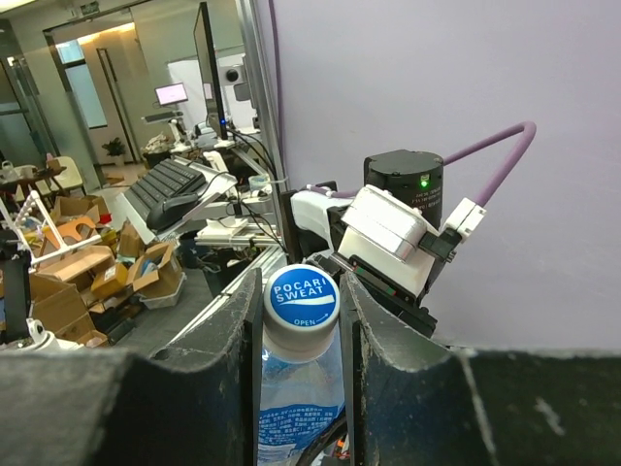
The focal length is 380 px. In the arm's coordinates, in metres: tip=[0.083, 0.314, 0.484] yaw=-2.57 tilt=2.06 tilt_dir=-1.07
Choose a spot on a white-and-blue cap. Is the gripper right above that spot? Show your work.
White-and-blue cap: at (301, 296)
Spot straight below the gripper: (303, 279)
Offset right in the picture ≈ -0.001 m
Offset up in the picture ≈ -0.013 m
Picture right, in the arm's axes = (cos(yaw), sin(yaw)) = (cos(-2.57), sin(-2.57)) = (-0.841, -0.541)
Picture up, in the arm's axes = (-sin(yaw), cos(yaw)) = (0.541, -0.841)
Move = offset right × picture right + offset up × picture up = -0.001 × (-0.841, -0.541) + (-0.013) × (0.541, -0.841) = (-0.006, 0.011) m
Target = tip + move = (0.083, 0.314) + (-0.006, 0.011) = (0.077, 0.325) m
Length of the move = √((-0.006)² + 0.011²) = 0.013 m
Lined up (within 0.02 m)? 0.013 < 0.02, so yes
